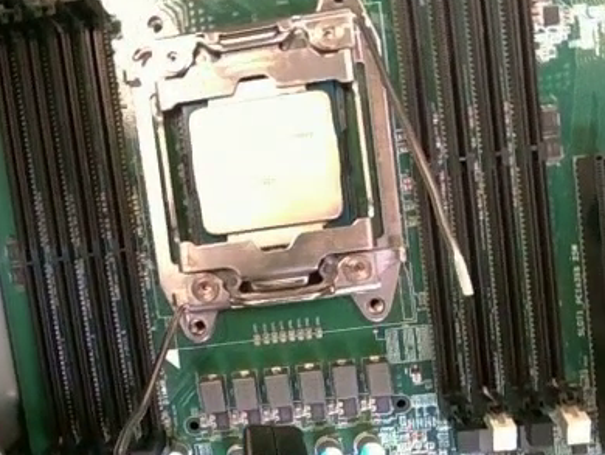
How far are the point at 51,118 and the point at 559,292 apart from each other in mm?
164

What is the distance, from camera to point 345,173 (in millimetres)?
187

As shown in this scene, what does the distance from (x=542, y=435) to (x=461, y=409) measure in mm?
22

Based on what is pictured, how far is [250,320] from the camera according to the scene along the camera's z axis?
0.190 metres

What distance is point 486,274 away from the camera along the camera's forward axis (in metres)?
0.190

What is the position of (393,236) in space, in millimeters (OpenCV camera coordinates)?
(27, 3, 190)

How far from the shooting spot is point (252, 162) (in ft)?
0.599

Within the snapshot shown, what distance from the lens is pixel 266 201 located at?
0.183 meters

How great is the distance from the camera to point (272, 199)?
0.183 metres

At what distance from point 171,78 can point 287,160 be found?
4.3 cm

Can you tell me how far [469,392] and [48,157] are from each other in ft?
0.485

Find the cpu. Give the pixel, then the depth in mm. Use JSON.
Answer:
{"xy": [262, 163], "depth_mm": 183}

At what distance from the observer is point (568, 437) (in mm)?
176

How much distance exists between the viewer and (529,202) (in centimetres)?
19.0

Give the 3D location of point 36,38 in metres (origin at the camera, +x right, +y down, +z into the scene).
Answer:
(-0.081, -0.058, 0.183)
